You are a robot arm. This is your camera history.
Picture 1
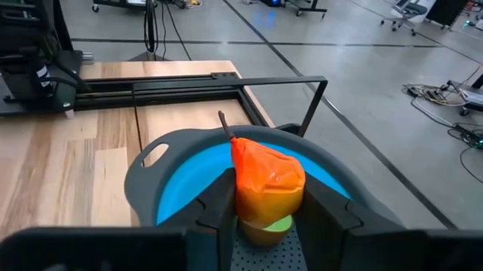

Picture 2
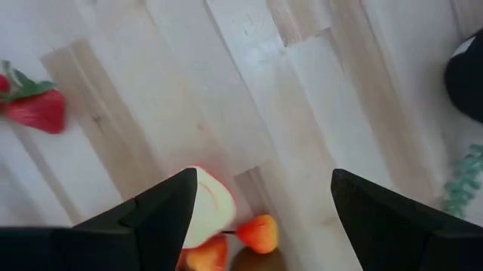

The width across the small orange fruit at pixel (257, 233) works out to 3.0 cm.
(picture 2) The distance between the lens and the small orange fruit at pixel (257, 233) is 19.9 cm.
